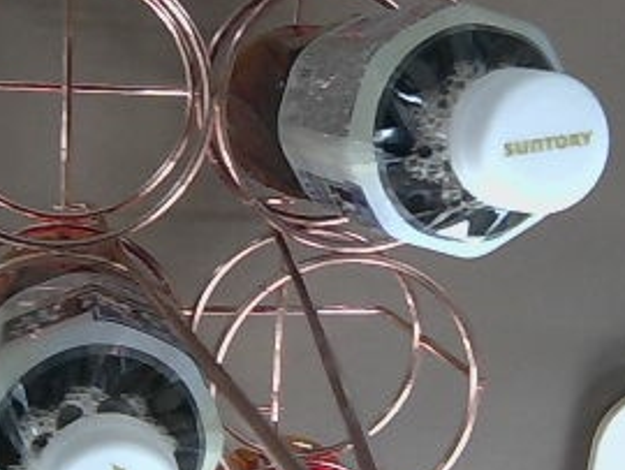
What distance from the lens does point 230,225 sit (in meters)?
0.470

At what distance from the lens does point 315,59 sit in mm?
329

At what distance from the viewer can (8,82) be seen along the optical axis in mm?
442

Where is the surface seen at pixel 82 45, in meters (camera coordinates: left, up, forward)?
(0.097, 0.080, 0.448)

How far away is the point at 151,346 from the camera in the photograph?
272 mm

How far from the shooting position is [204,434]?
265 mm

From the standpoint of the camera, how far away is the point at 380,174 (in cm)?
27.2

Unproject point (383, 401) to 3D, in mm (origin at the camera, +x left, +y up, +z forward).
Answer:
(-33, -78, 507)

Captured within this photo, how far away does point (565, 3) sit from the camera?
1.625 ft

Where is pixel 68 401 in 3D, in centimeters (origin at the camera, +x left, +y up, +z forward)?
(5.6, -3.8, 24.9)

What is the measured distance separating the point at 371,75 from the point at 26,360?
111 millimetres

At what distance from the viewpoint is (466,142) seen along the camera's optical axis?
25.1cm

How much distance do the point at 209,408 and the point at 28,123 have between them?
0.714 feet

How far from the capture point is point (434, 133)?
0.262 meters
